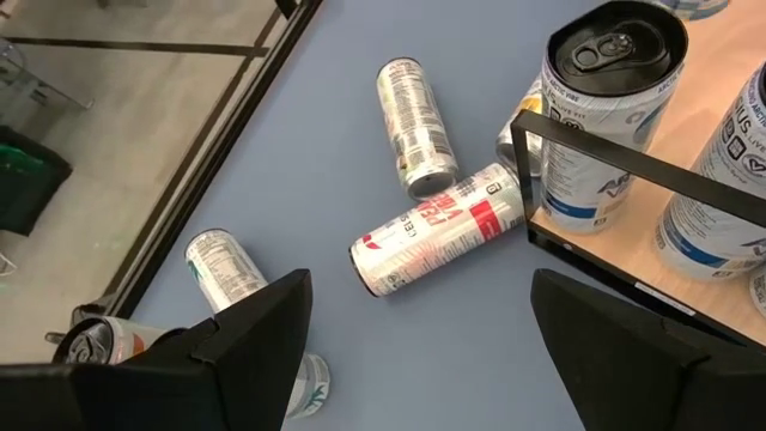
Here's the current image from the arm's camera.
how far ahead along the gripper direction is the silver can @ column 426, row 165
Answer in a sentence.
The axial distance from the jaws to the silver can @ column 426, row 165 is 25 centimeters.
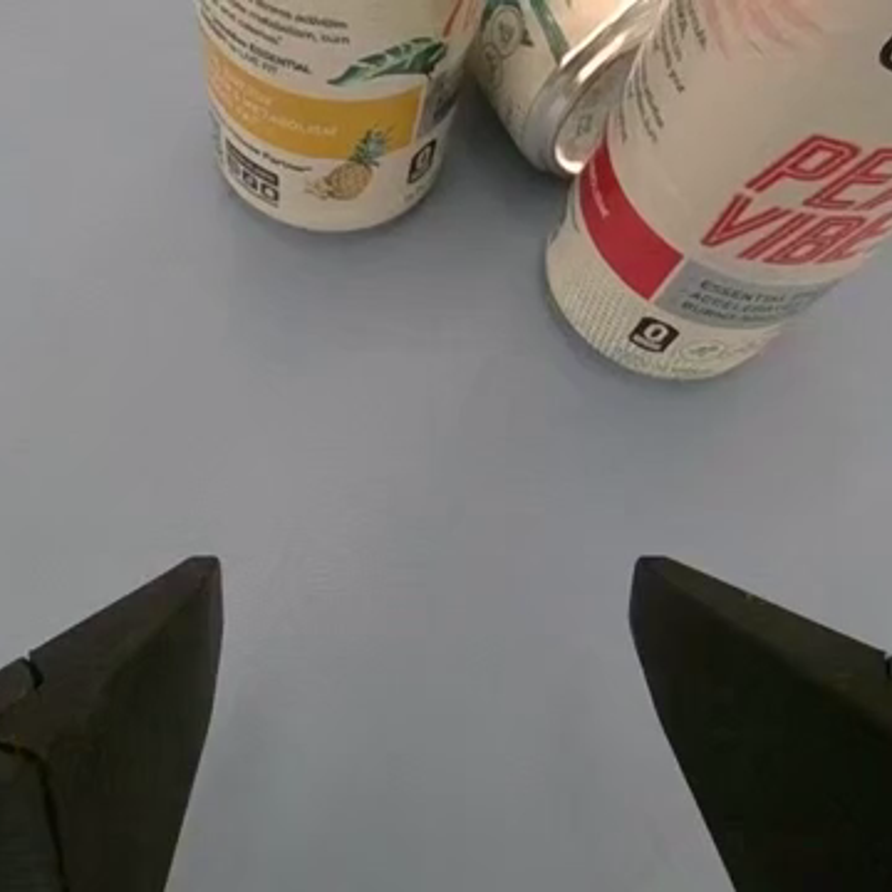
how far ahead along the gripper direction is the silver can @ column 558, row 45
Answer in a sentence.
The axial distance from the jaws to the silver can @ column 558, row 45 is 9 centimeters.
